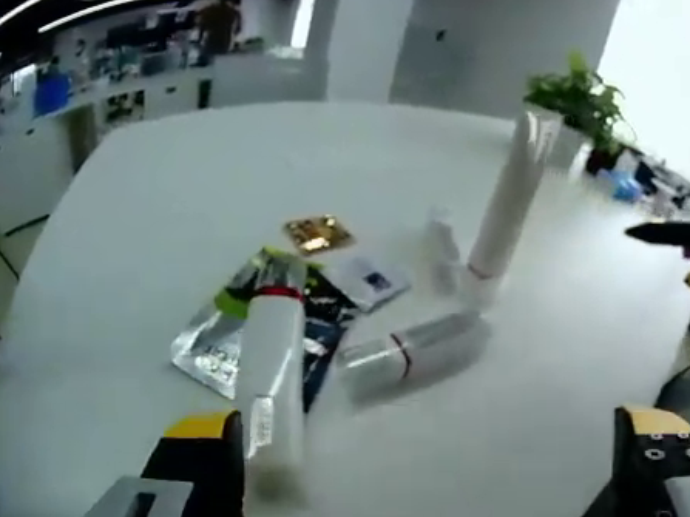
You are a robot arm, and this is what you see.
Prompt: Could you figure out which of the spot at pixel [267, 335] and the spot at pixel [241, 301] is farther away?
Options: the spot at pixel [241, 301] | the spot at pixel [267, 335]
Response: the spot at pixel [241, 301]

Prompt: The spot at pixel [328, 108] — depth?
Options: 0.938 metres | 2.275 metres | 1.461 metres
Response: 0.938 metres

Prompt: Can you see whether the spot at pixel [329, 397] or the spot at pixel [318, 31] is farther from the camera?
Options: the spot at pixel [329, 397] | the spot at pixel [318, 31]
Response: the spot at pixel [318, 31]

